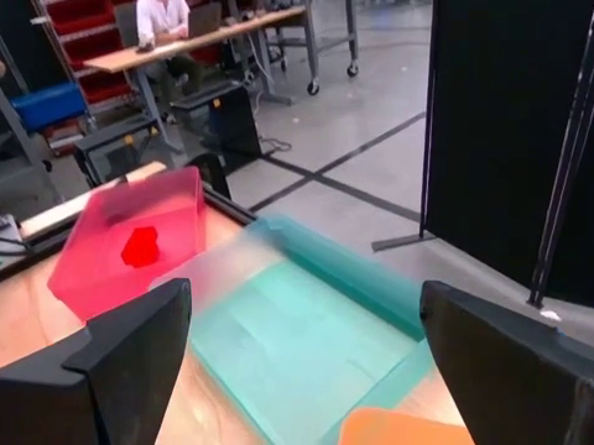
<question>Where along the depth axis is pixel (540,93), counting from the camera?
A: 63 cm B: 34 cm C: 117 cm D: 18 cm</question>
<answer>C: 117 cm</answer>
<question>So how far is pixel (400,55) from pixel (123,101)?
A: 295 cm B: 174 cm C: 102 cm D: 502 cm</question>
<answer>A: 295 cm</answer>
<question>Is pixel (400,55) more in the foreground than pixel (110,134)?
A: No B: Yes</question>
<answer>A: No</answer>
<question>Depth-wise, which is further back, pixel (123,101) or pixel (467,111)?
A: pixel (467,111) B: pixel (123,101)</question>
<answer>B: pixel (123,101)</answer>
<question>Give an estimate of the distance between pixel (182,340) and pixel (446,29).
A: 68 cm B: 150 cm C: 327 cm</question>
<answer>B: 150 cm</answer>
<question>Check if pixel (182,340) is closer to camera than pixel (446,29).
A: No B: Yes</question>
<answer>B: Yes</answer>
